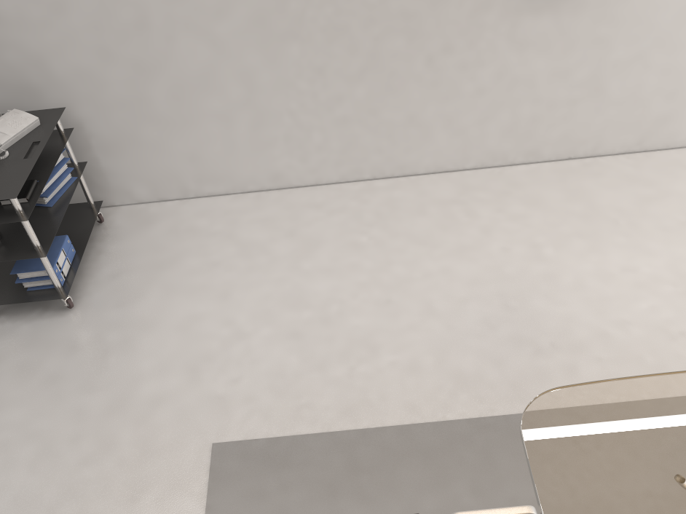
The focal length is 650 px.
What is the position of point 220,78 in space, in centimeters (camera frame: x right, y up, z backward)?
(-78, 113, -411)

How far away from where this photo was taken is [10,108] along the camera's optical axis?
415cm

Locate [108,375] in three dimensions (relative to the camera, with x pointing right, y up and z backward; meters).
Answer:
(-1.27, -0.64, -3.47)

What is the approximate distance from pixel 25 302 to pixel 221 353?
1249 mm

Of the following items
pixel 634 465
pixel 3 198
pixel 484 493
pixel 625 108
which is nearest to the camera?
pixel 634 465

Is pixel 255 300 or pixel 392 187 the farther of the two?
pixel 392 187

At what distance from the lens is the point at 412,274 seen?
3884 mm

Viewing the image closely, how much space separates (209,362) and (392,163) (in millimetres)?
1984

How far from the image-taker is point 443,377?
3.29 meters

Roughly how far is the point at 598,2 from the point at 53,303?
3.79 meters

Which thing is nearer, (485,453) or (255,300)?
(485,453)

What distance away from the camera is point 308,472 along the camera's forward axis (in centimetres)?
293

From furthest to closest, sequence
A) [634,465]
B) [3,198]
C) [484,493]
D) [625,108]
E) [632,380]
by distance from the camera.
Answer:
[625,108] → [3,198] → [484,493] → [632,380] → [634,465]

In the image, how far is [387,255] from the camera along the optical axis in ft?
13.2

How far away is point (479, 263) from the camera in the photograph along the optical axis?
12.9 feet

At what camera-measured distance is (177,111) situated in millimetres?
4236

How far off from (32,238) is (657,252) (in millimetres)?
3594

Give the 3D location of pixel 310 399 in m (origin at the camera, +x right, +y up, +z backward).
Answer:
(-0.16, -0.72, -3.25)

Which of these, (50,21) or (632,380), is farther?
(50,21)

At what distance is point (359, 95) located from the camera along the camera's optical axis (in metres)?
4.25

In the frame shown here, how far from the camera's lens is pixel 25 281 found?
12.4 ft

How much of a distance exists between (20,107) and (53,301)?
1283 millimetres

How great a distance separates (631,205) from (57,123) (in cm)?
370
